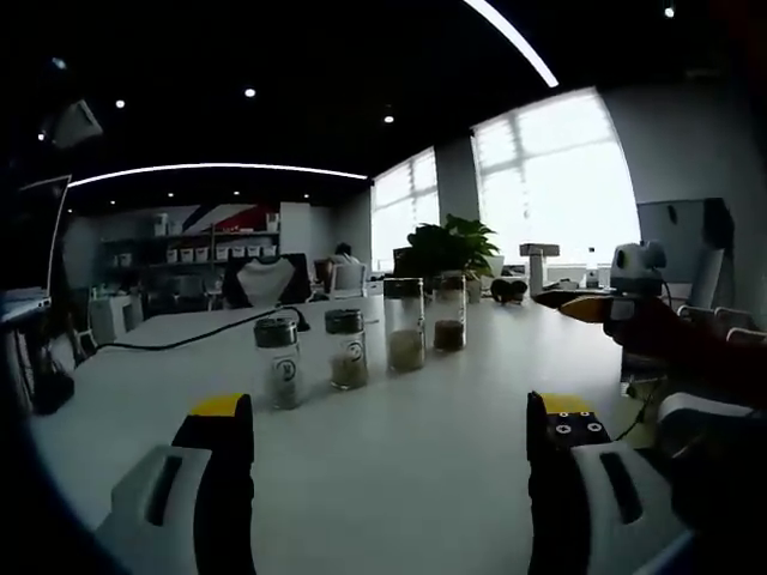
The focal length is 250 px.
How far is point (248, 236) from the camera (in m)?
4.297
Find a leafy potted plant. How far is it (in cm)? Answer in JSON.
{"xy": [450, 249], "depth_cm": 98.1}
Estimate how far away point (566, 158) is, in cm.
175.4
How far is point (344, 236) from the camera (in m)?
5.209
